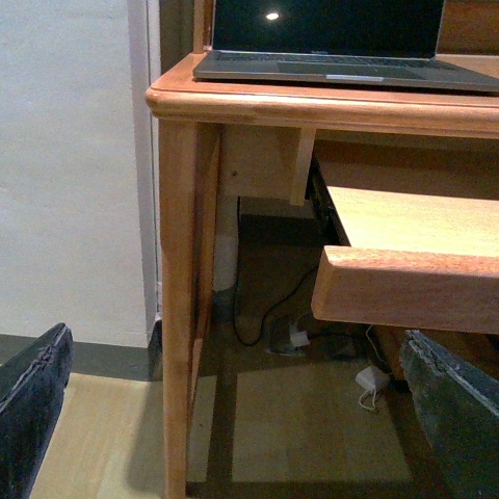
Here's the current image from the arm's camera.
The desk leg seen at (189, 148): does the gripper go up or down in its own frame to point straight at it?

down

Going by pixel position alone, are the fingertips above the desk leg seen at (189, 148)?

no

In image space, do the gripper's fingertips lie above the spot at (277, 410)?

yes

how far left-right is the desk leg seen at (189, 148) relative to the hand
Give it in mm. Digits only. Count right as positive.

-18

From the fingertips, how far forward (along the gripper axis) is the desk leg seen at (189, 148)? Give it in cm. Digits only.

32.5

